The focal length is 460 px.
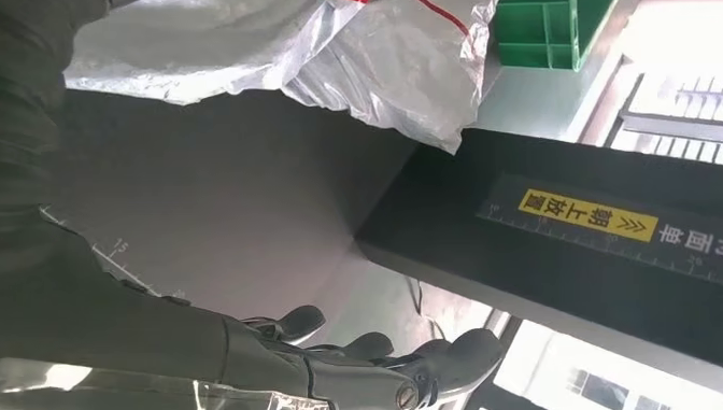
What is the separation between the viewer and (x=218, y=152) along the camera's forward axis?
251 millimetres

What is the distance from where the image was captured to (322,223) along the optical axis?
33.1 cm

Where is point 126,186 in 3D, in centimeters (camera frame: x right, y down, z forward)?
(-10.8, -0.8, 21.7)

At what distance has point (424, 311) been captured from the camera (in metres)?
0.527

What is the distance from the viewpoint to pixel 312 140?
0.997ft

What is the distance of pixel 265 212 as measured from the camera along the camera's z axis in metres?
0.287

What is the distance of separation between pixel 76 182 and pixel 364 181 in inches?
7.87

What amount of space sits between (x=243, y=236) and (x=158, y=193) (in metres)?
0.061

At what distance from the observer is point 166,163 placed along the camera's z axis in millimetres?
229

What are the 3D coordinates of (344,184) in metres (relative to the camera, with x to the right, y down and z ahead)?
(-0.012, -0.015, 0.340)

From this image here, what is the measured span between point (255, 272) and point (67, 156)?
0.417 feet

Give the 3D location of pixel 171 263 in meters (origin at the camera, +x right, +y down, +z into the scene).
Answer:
(-0.099, 0.030, 0.243)

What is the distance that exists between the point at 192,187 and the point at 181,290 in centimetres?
5.6

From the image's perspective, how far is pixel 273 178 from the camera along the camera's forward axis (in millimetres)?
285

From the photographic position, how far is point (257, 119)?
0.265 meters

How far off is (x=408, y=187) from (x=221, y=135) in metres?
0.173

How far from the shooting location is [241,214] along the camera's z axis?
27.2cm

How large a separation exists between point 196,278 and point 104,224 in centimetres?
6.0
